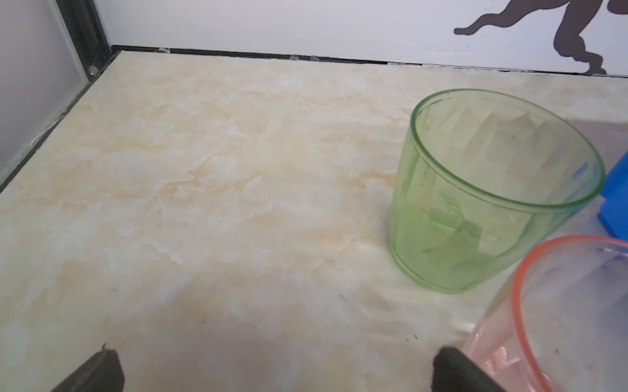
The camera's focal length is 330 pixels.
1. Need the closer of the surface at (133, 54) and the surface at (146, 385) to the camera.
The surface at (146, 385).
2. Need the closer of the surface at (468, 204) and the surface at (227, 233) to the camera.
The surface at (468, 204).
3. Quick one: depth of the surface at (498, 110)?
7.6 inches.
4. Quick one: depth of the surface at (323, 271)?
8.6 inches.
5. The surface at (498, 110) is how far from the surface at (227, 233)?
7.0 inches.
